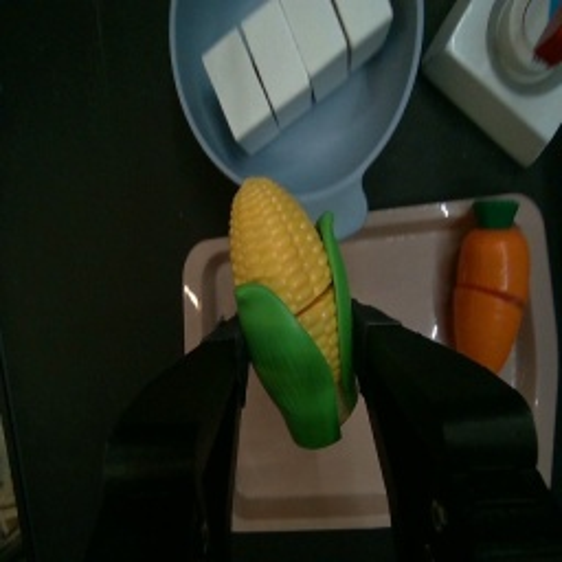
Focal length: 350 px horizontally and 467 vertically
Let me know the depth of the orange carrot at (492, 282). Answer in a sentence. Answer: I'd estimate 22 cm.
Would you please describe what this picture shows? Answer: A gripper holds a toy corn cob above a pinkish tray with a toy carrot on it, near a blue bowl of white blocks and a white object on a dark surface.
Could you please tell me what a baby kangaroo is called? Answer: A joey.
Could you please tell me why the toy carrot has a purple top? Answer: The toy carrot's top is actually green, not purple.
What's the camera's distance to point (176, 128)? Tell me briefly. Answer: Roughly 28 cm from the viewpoint.
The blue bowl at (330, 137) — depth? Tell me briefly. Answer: Approximately 25 cm.
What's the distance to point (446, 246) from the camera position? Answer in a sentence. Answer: That's 25 cm.
